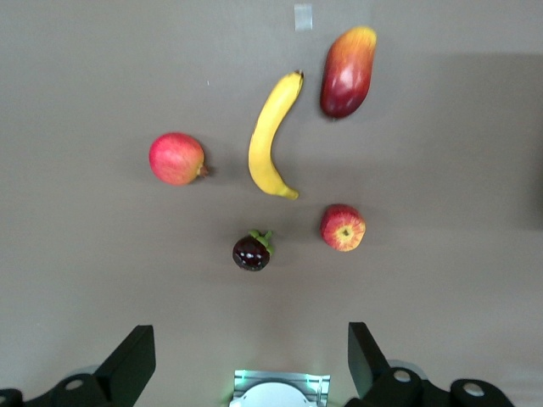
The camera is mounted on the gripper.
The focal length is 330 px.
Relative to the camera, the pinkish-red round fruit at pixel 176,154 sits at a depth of 45.9 cm.
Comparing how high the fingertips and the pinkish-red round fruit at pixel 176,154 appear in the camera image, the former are lower.
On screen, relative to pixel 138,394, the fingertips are higher.
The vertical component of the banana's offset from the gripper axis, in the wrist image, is 8.2 cm up.
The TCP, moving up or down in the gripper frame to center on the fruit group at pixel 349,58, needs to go 22.9 cm up.
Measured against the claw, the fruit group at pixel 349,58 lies right.
